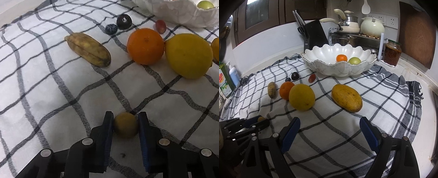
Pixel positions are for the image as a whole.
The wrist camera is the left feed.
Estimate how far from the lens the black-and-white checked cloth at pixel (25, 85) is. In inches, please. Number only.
6.7
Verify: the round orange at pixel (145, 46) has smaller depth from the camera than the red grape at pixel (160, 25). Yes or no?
yes
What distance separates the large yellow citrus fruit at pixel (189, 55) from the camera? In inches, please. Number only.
5.2
